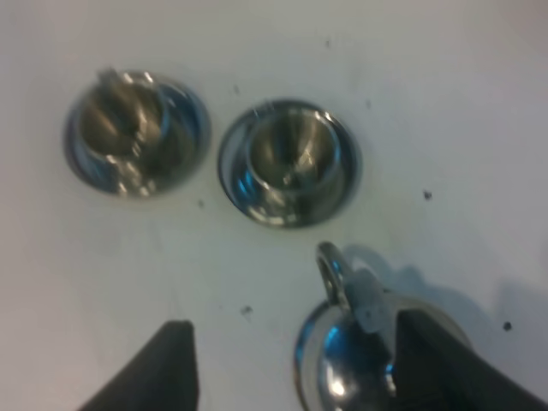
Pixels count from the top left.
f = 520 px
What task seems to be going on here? Handling or arranging a metal tea set
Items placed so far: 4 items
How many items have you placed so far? 4 items
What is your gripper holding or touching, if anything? Apparently a shiny metal object with a handle
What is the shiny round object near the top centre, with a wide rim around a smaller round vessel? It looks like a metal cup sitting on a metal saucer.
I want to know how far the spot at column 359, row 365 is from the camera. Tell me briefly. Estimated at 24.2 cm.
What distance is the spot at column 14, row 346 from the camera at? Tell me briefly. 33.2 cm, roughly.
